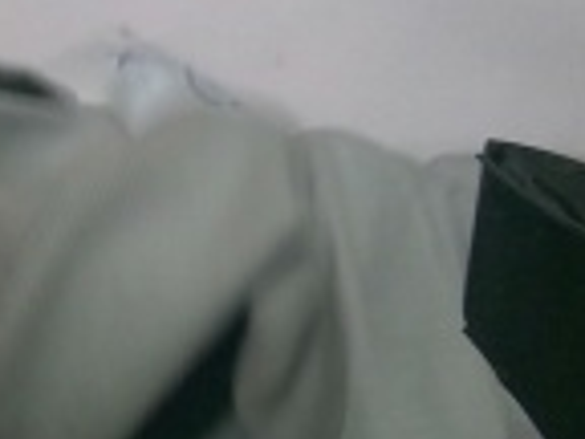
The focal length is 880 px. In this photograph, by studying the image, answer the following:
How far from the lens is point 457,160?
0.282m

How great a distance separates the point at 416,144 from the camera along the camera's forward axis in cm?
28.6

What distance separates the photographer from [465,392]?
23.6cm

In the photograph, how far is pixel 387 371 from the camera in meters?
0.230

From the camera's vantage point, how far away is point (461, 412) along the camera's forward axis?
0.234m

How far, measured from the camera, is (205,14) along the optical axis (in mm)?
299

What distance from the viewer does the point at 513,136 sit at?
294 millimetres

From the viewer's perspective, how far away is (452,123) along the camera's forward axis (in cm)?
29.1

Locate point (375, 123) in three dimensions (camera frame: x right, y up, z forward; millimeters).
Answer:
(25, 30, 287)

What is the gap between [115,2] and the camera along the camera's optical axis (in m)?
0.296

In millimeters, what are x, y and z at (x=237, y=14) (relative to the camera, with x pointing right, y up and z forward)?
(-19, 70, 301)
